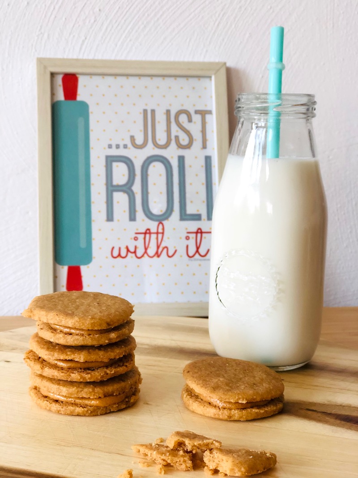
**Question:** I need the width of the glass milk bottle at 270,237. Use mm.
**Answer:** approx. 68 millimetres

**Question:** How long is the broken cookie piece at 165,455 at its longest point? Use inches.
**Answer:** approx. 1.2 inches

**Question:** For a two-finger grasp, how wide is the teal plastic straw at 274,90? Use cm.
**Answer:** approx. 0.7 centimetres

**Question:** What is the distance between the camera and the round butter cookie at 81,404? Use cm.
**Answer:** approx. 43.8 centimetres

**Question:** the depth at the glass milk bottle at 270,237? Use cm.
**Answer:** approx. 48.8 centimetres

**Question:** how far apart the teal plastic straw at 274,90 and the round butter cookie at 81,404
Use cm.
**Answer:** approx. 21.5 centimetres

